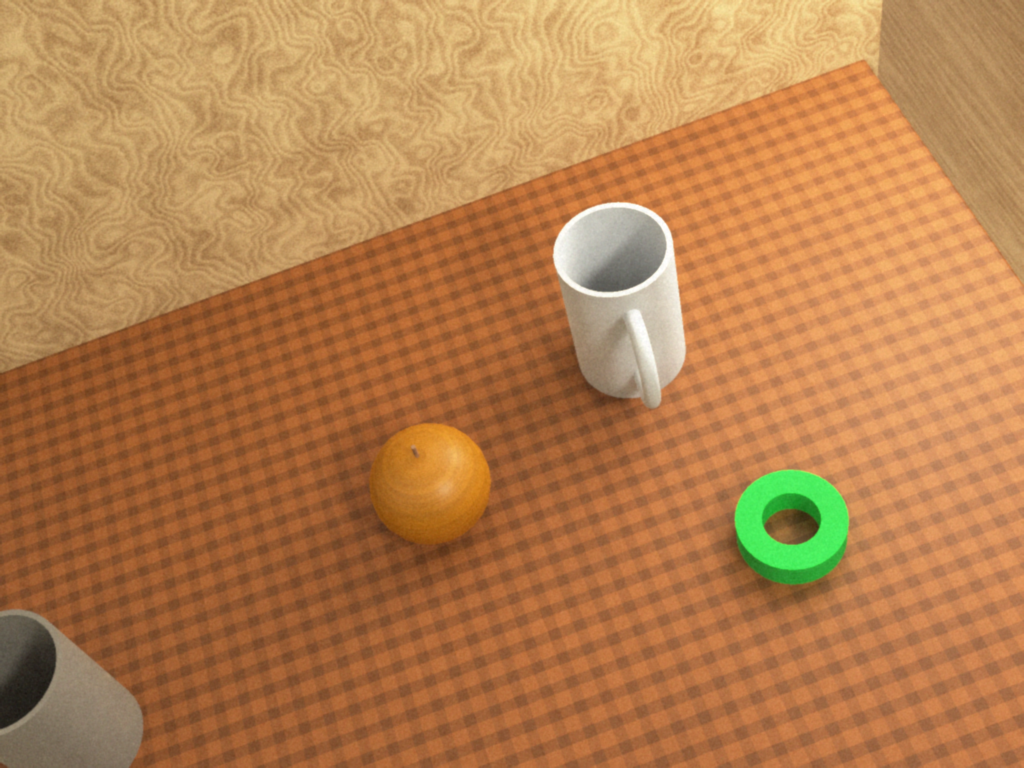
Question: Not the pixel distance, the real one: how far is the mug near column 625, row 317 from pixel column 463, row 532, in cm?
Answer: 15

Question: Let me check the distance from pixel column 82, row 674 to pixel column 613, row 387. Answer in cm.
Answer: 34

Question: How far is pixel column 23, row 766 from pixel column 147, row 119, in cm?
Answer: 37

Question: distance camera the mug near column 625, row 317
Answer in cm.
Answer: 75

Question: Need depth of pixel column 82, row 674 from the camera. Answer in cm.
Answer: 70

